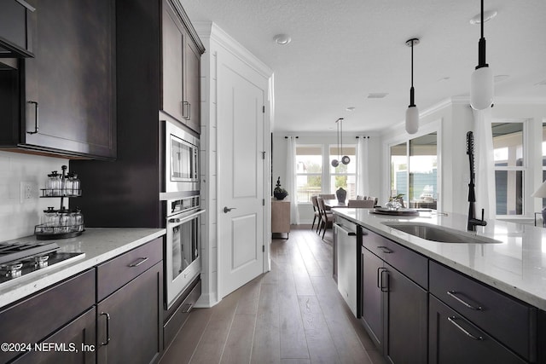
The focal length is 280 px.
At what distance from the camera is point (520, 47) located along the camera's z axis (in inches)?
116

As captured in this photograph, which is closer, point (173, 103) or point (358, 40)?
point (173, 103)

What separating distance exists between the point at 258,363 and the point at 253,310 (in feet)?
2.36

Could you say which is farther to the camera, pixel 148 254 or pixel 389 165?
pixel 389 165

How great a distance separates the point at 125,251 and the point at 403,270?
4.46 ft

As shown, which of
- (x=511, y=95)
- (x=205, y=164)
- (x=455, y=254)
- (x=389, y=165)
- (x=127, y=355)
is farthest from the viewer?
(x=389, y=165)

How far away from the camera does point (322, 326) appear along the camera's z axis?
2205 mm

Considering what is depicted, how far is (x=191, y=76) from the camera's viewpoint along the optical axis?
7.53ft

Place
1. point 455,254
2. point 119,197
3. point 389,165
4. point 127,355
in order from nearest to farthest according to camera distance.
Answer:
point 455,254 → point 127,355 → point 119,197 → point 389,165

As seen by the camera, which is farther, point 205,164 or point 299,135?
point 299,135

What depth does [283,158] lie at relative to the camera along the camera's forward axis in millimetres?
7977

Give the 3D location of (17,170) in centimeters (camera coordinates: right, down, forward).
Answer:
(-127, -6, 140)

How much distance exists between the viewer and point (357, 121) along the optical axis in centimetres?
669

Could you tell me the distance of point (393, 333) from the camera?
1552mm

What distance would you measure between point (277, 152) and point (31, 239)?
6830mm

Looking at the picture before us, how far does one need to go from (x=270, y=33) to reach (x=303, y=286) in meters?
2.59

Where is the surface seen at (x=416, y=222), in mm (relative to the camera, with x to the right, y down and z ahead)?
(1038, 289, 2029)

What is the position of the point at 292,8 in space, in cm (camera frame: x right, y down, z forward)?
(16, -141, 228)

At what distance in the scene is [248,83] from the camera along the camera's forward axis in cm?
316

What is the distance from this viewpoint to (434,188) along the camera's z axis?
19.2 feet

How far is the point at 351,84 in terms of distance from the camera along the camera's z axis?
163 inches

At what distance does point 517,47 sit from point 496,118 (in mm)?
2482

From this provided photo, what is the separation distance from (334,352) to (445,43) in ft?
9.91
